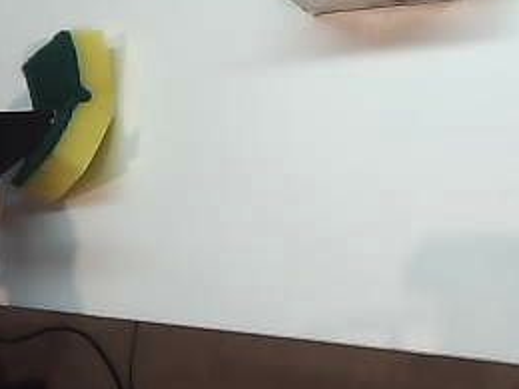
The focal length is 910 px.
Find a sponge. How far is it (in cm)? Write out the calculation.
Location: (70, 72)
Edge pixels: (60, 197), (72, 32)
Span in pixels = √((72 − 60)² + (197 − 32)²) = 165 px
Actual span ≈ 11.2 cm
Distance = focal length × actual span ÷ span in pixels = 910 × 11.2 ÷ 165 = 61.8 cm
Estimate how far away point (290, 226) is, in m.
0.49
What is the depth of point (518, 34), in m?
0.43
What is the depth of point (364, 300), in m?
0.45
